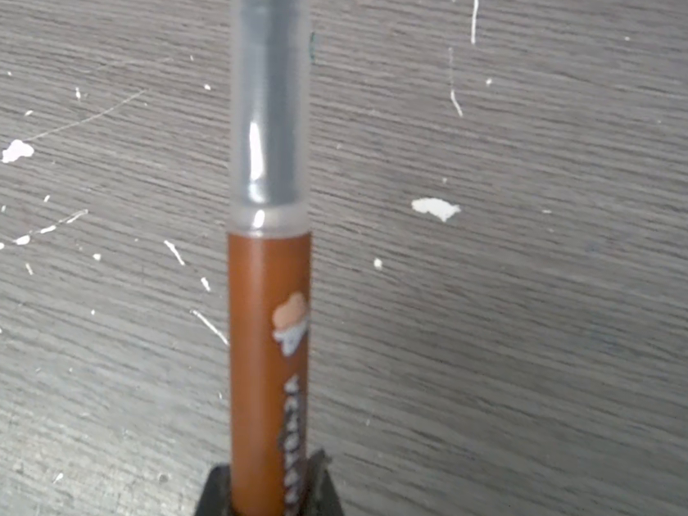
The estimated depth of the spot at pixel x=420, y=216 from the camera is 16.5 centimetres.
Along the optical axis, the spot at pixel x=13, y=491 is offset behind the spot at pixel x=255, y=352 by 9.1 centimetres.
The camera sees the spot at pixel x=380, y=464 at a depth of 16.2 centimetres.
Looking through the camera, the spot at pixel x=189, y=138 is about 16.8 centimetres away.
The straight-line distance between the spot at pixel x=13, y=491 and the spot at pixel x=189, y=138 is 11.3 centimetres.
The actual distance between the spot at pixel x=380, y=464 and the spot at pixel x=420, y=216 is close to 6.5 centimetres.
